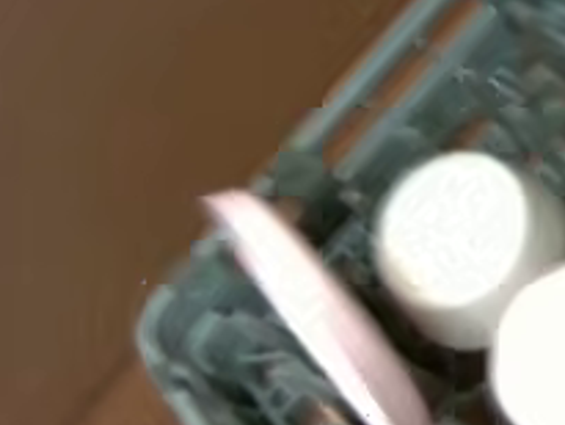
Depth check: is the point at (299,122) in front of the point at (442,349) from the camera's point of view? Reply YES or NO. NO.
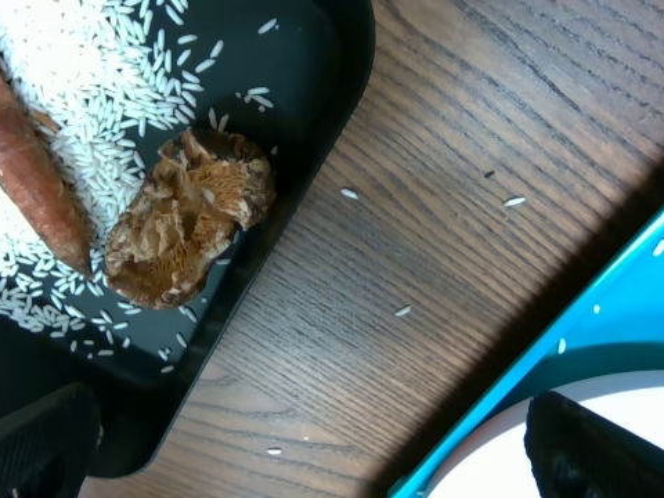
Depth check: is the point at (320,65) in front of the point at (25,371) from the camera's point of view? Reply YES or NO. YES.
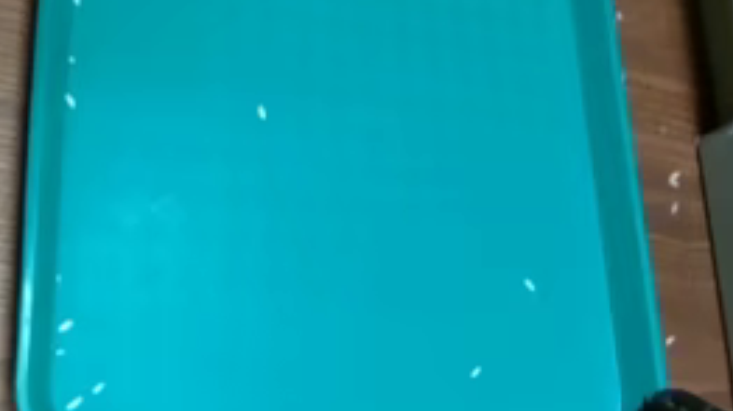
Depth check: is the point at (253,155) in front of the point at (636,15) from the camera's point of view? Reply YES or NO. YES.
